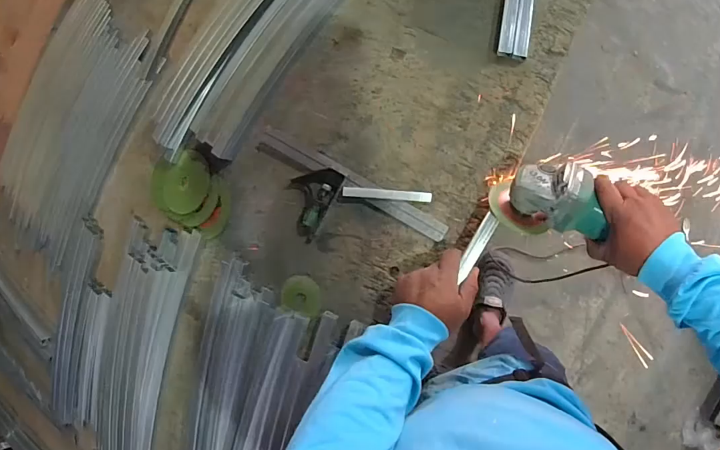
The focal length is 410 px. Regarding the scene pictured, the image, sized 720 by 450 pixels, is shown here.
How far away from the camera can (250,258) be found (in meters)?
0.610

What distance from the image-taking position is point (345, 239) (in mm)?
578

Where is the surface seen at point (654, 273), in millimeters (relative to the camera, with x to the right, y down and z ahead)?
(305, 48, 348)

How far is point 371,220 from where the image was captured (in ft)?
1.874

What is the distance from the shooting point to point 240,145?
619 millimetres

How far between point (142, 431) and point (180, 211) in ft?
1.365

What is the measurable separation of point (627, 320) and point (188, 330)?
4.027 feet

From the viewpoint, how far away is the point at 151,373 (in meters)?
0.625

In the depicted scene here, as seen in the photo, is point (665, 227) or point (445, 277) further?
point (445, 277)

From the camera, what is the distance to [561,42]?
51.4 cm

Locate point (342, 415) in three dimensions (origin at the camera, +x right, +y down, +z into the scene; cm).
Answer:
(-2.3, 17.8, 36.2)

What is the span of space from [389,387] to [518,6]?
0.537m

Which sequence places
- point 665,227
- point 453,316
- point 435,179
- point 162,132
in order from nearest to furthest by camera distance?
point 665,227 → point 453,316 → point 435,179 → point 162,132

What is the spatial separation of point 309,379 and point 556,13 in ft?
2.173

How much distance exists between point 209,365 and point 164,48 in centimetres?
53.7

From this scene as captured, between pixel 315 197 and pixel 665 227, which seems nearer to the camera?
pixel 665 227

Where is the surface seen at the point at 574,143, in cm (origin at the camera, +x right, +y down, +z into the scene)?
(66.2, -26.9, 115.2)

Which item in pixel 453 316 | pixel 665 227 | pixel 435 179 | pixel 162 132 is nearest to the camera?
pixel 665 227

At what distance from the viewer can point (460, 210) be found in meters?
0.545

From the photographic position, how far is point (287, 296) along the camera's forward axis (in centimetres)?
59.2

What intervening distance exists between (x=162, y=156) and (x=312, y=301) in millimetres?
364

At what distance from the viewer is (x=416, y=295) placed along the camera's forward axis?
0.488 m
